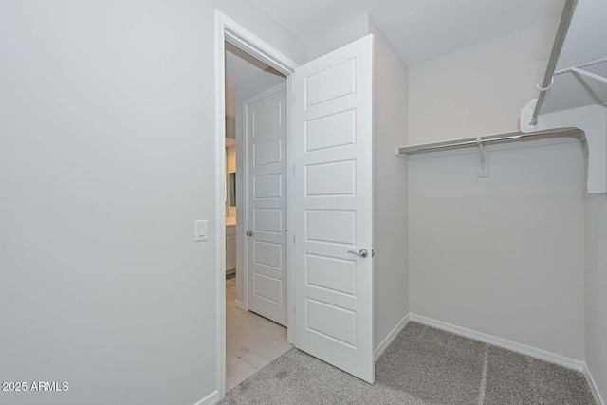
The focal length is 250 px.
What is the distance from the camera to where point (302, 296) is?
2057mm

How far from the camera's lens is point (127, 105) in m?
1.18

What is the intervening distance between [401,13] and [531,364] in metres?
2.83

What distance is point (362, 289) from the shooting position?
1694mm

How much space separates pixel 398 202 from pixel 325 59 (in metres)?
1.42

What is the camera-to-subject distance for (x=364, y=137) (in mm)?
1676

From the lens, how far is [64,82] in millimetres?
1007

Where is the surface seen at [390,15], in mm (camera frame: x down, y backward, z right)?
(-1438, -1903, 668)

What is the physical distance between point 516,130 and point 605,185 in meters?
0.78

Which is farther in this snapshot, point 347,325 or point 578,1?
point 347,325

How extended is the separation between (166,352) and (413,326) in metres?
2.21

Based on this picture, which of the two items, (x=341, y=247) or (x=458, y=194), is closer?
(x=341, y=247)

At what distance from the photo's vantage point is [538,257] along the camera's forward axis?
196cm

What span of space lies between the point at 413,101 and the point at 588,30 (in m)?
1.75

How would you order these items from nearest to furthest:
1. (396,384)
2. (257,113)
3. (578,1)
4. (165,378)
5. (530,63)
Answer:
(578,1) < (165,378) < (396,384) < (530,63) < (257,113)

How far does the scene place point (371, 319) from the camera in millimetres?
1655

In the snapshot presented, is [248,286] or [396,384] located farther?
[248,286]

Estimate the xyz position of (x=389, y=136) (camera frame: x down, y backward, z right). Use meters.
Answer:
(-0.59, -2.20, 0.76)

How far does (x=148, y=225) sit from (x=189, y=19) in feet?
3.84

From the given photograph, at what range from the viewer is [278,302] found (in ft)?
8.47

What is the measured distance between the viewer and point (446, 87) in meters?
2.39

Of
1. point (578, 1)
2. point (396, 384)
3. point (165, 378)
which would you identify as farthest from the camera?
point (396, 384)

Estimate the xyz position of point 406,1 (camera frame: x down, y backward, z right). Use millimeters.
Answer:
(-1441, -1771, 737)
